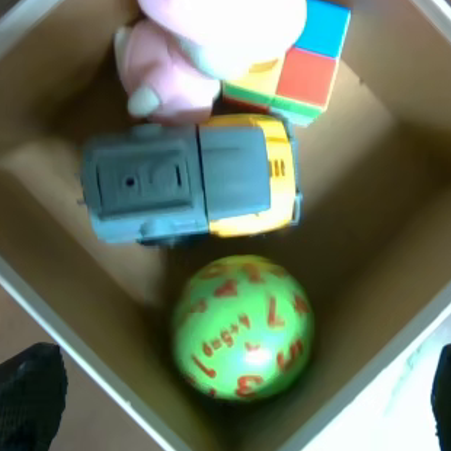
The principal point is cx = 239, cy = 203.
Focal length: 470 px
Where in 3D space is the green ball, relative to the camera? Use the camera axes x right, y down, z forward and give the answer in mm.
(0, 48, 201)
